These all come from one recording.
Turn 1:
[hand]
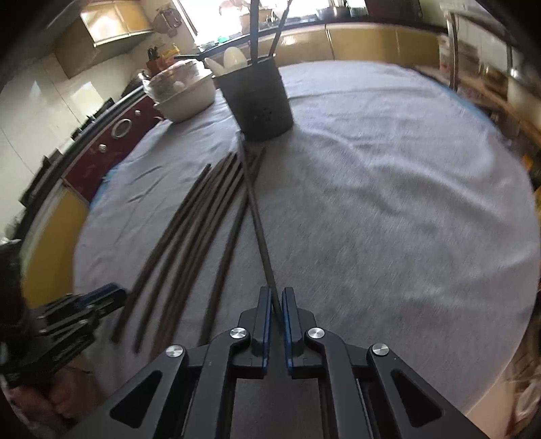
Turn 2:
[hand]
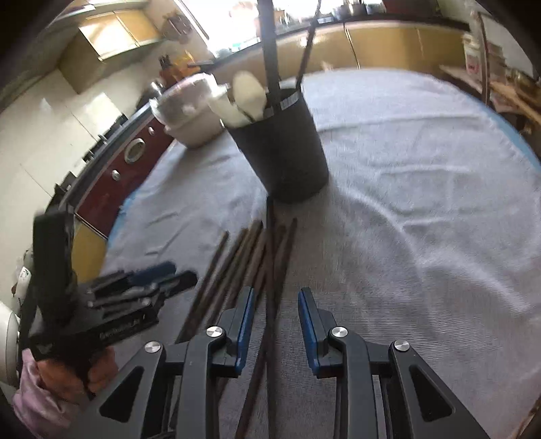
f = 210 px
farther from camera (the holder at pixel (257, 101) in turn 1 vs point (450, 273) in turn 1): The holder at pixel (257, 101) in turn 1.
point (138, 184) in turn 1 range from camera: 12in.
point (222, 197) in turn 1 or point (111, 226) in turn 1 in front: Point (222, 197) in turn 1.
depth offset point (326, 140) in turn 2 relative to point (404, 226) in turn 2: 4in.
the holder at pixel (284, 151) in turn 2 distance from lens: 6in.
